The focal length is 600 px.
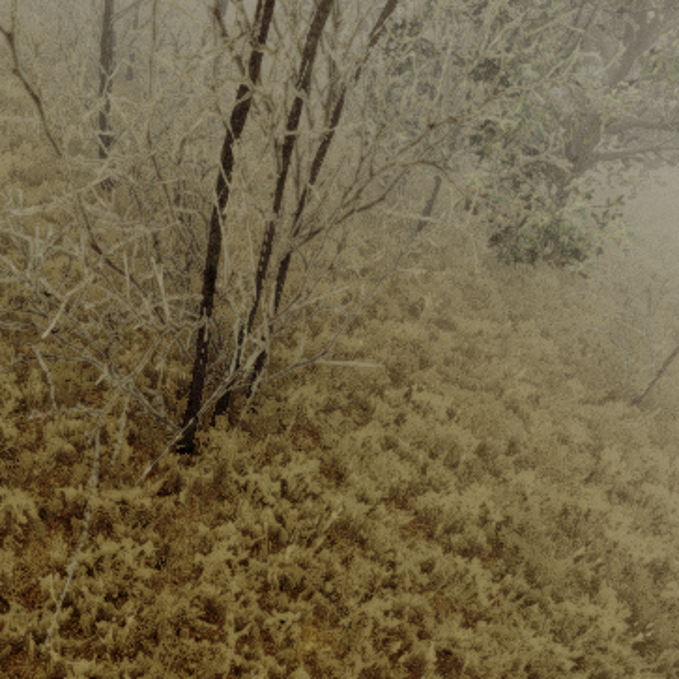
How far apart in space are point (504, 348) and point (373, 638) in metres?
6.38

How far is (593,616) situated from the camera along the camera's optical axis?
19.0 feet

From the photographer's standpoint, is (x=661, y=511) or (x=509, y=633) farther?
(x=661, y=511)

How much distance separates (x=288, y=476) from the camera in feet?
20.8

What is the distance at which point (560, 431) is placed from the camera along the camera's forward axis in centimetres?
880

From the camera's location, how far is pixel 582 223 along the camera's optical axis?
1807cm

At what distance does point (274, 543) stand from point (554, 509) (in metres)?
3.55

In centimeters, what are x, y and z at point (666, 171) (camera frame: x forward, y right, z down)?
(2843, 1495, -741)

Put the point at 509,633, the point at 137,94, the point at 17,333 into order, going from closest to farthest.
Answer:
the point at 509,633 → the point at 17,333 → the point at 137,94

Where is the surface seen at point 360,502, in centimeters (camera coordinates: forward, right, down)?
(664, 24, 189)

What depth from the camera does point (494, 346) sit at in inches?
404

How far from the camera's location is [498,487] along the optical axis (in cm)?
696

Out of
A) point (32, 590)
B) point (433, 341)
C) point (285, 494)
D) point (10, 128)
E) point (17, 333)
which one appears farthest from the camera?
point (10, 128)

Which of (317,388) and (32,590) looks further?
(317,388)

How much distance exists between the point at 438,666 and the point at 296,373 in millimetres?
3958

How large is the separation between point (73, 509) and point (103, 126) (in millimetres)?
6580

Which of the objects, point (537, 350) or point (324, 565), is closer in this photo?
point (324, 565)

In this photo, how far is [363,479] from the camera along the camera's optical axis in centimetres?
663

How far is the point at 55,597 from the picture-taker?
182 inches

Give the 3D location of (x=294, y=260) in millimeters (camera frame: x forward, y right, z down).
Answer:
(10371, -740, -1238)

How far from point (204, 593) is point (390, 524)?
223 cm

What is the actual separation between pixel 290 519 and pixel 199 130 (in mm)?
11207

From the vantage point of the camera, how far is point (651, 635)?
6.27 meters
